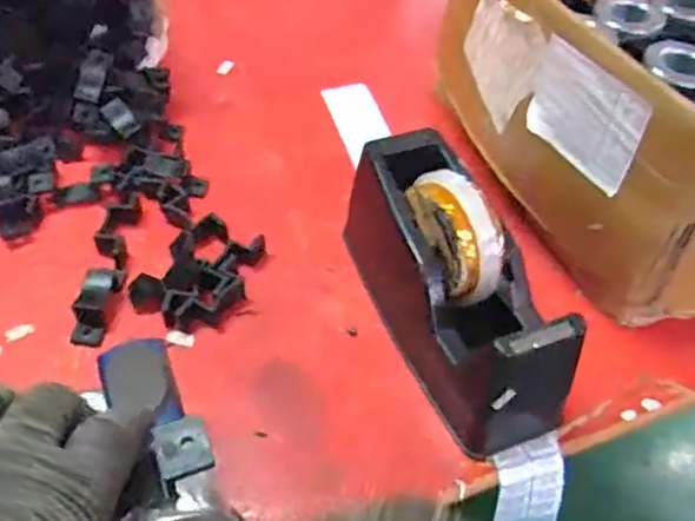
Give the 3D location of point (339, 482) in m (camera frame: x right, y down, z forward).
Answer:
(-0.004, 0.128, 0.405)

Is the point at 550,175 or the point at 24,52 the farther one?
the point at 24,52

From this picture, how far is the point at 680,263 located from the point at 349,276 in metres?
0.220

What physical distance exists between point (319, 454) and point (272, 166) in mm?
266

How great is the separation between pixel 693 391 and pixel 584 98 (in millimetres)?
202

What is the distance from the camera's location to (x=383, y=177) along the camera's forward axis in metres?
0.455

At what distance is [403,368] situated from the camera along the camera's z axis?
46.2cm

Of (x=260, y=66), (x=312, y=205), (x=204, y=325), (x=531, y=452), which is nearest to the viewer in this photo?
(x=531, y=452)

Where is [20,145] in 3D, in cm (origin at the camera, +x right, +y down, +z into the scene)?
(-26.1, -9.2, 56.0)

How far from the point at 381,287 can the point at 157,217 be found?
0.626ft

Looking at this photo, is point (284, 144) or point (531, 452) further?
point (284, 144)

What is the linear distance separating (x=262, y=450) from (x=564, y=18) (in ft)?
1.058

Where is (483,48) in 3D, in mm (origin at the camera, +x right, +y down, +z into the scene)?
(102, -159, 528)

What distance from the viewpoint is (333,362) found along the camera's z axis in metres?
0.466

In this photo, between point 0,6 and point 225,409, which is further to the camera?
point 0,6

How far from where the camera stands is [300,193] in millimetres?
575

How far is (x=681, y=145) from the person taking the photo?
387mm

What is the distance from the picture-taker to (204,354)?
1.533ft

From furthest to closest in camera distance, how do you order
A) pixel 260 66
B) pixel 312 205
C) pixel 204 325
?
pixel 260 66
pixel 312 205
pixel 204 325

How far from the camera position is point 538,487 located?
0.431 metres

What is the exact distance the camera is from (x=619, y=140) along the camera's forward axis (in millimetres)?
421

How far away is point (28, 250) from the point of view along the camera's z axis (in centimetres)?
52.9

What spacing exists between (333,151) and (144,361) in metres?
0.296
